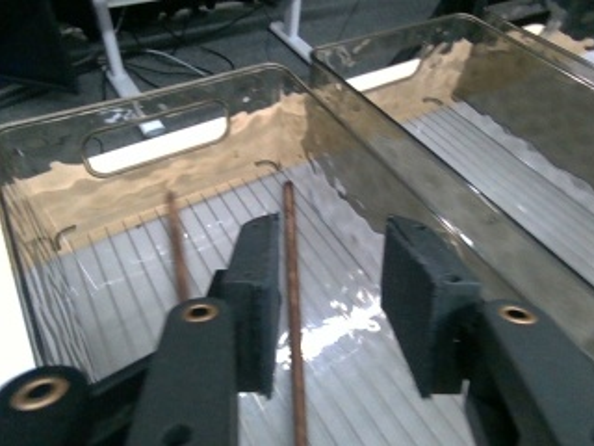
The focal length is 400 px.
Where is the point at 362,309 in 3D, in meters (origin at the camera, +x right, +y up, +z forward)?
(0.036, -0.048, 0.222)

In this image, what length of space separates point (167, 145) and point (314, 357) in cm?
14.9

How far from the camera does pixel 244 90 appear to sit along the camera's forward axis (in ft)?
0.777

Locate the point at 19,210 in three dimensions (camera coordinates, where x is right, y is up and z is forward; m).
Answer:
(-0.119, 0.005, 0.172)

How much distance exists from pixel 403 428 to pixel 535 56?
0.264 metres

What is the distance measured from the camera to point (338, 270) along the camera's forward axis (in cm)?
23.7

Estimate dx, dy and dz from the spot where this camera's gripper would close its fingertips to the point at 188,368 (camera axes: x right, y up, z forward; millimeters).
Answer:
(-25, -13, -57)

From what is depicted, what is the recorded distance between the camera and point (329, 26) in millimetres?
1868

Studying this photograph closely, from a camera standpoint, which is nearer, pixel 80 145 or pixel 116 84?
pixel 80 145

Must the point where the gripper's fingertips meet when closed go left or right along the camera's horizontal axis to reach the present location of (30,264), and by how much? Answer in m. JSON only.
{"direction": "left", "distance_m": 0.110}

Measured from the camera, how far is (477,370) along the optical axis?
70 mm

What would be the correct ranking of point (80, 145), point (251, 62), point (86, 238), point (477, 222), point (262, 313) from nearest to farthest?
1. point (262, 313)
2. point (477, 222)
3. point (80, 145)
4. point (86, 238)
5. point (251, 62)

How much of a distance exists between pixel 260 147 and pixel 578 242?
223 mm

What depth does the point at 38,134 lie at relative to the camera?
19.2 cm

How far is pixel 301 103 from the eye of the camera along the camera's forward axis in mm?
236

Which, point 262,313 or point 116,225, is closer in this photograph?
point 262,313

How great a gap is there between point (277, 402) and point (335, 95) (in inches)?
6.76

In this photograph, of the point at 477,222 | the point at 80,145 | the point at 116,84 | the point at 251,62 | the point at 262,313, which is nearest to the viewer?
the point at 262,313

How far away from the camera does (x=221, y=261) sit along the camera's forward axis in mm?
233

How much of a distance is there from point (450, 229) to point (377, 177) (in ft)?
0.145

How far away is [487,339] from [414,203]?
0.122 metres

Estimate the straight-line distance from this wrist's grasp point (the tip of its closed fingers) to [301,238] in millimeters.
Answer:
136

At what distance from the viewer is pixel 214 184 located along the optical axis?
0.270 m

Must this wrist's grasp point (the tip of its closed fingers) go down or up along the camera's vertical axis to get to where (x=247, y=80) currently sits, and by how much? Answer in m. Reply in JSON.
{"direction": "up", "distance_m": 0.090}

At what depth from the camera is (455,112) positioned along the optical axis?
1.171ft

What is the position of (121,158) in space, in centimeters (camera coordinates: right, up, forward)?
(-10.5, 3.8, 24.0)

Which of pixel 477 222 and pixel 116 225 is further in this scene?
pixel 116 225
